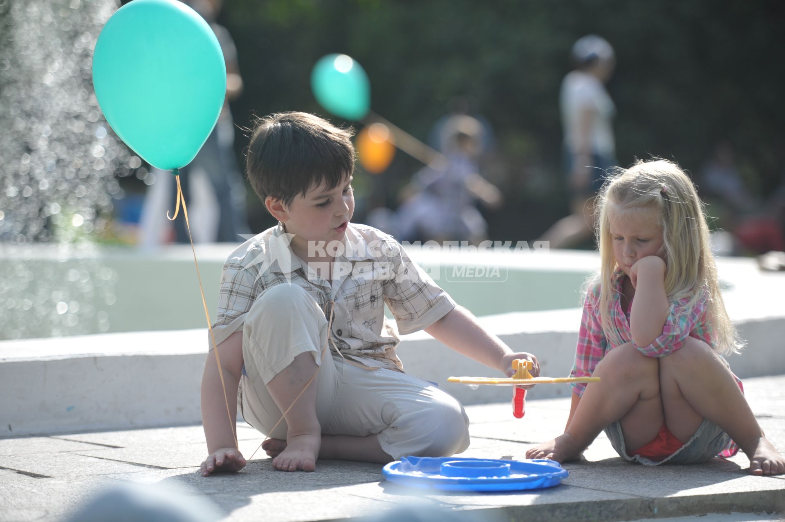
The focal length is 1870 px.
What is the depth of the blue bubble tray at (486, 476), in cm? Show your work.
Endpoints: (382, 473), (567, 473)
True span ≈ 38.9 cm
Span in the image = 567 - 382 = 185 px
Depth = focal length × true span / span in the image = 1870 × 38.9 / 185 = 393.2 cm
